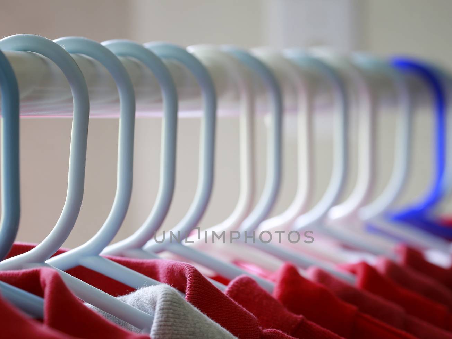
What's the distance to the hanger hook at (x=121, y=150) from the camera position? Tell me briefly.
The camera is 38.0 centimeters from the hanger hook at (x=121, y=150).

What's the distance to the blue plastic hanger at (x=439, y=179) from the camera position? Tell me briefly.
The camera is 59.7 centimeters from the blue plastic hanger at (x=439, y=179).

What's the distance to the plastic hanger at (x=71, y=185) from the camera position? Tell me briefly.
The camera is 35.6 centimeters from the plastic hanger at (x=71, y=185).

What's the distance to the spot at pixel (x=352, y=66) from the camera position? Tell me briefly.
The camera is 50.8 centimeters from the spot at pixel (x=352, y=66).

